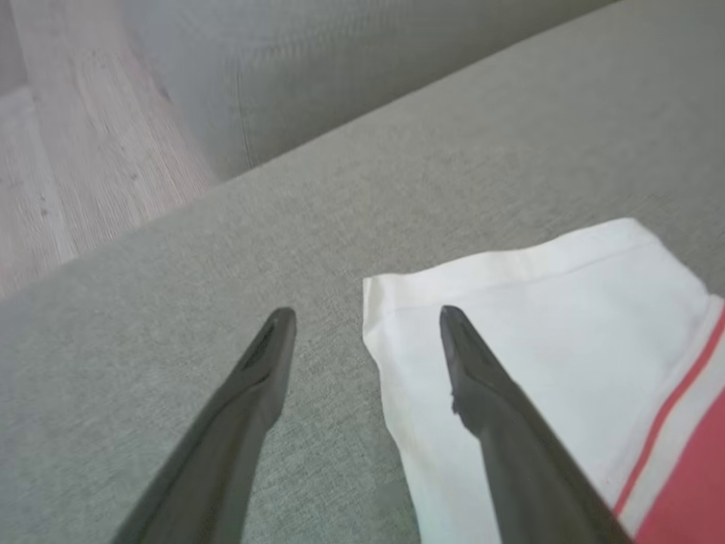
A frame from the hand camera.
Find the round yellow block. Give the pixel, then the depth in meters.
No round yellow block in view.
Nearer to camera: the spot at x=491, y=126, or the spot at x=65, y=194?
The spot at x=491, y=126.
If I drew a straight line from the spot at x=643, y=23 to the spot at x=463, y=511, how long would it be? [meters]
About 0.338 m.
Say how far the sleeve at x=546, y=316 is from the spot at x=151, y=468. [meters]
About 0.178 m.
